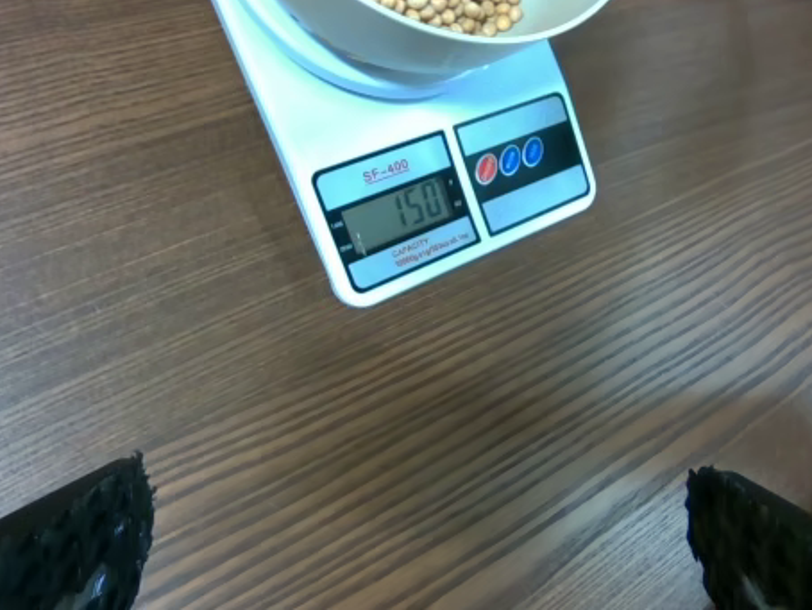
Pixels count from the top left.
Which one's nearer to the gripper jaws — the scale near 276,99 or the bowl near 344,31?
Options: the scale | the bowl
the bowl
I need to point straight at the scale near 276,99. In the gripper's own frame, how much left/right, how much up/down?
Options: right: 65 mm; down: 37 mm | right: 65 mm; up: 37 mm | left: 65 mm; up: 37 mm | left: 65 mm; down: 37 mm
left: 65 mm; up: 37 mm
